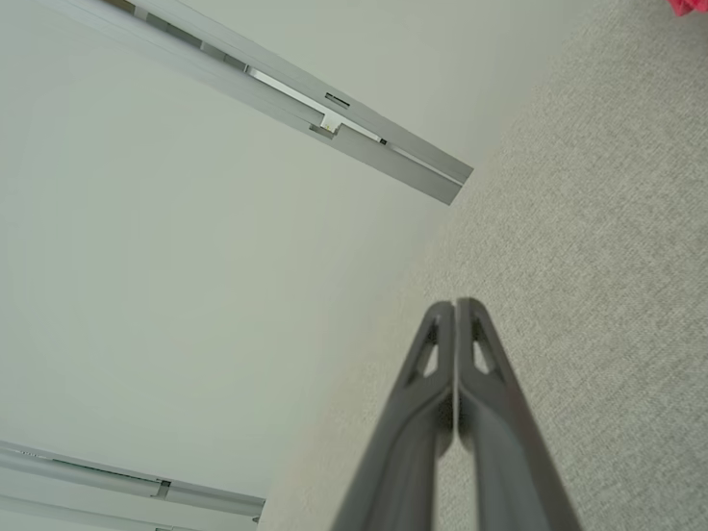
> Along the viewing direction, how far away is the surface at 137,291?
90.8 cm.
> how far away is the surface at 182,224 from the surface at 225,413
47.3 cm.
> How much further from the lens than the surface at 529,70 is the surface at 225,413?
45.2 cm.
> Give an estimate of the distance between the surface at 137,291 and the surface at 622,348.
87.7 cm.
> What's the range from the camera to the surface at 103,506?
117.8 cm.
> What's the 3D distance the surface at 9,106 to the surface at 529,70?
72.2 cm.
